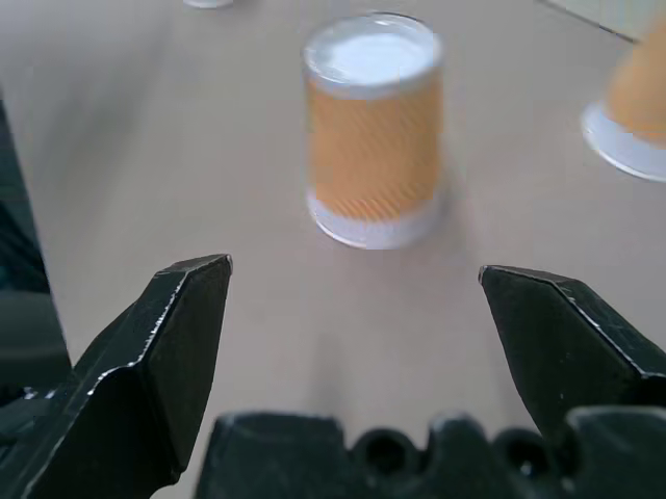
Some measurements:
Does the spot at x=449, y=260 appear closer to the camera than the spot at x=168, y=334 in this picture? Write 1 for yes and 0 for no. 0
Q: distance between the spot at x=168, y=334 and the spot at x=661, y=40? about 24.0 cm
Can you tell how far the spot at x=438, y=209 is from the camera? about 22.0 cm
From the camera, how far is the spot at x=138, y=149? about 27.6 cm
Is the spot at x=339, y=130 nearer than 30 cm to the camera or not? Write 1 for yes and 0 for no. 1
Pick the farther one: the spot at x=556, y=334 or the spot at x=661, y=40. the spot at x=661, y=40
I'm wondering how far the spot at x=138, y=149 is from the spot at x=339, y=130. about 17.1 cm
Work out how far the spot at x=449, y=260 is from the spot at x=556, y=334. about 13.0 cm
